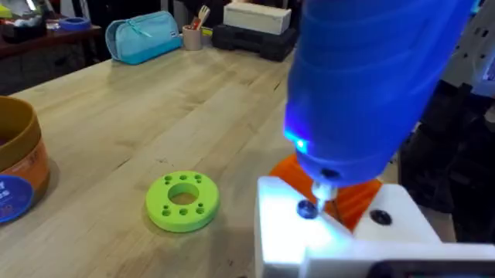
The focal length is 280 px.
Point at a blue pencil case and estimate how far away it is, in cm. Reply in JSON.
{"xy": [143, 35], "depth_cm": 70.5}
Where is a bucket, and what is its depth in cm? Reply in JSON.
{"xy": [15, 174], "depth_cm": 30.4}
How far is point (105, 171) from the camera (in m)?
0.402
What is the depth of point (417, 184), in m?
0.420
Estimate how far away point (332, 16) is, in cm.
7.2
